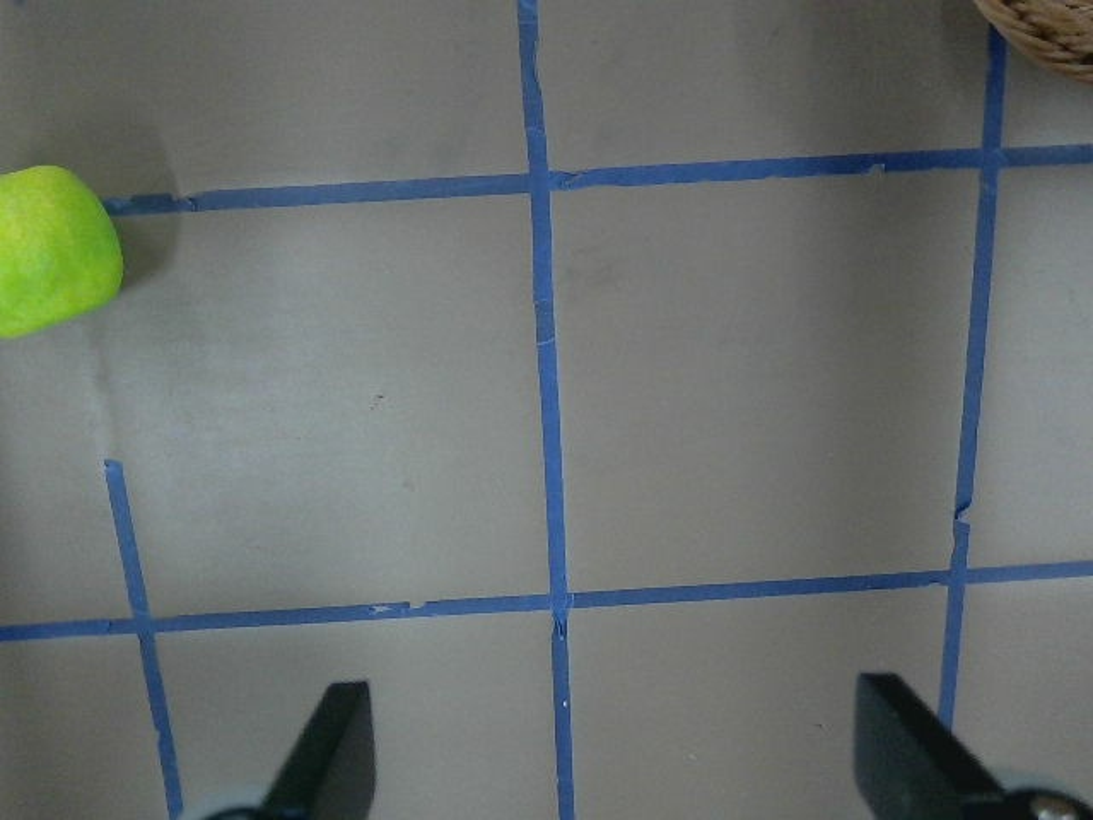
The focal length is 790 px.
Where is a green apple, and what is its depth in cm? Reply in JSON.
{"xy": [58, 238], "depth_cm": 35.3}
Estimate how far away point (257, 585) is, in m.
0.461
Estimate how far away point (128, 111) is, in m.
0.398
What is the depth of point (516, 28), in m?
0.391
